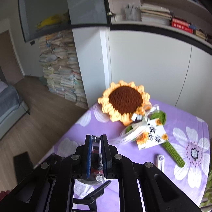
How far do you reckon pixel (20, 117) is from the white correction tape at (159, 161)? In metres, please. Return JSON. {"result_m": 1.678}
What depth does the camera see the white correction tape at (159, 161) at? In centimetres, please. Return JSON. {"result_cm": 23.0}
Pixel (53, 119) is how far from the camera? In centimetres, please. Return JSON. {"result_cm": 106.8}
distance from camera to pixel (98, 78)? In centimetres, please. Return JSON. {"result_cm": 73.9}
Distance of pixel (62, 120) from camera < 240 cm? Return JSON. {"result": true}
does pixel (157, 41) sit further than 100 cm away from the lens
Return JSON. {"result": false}
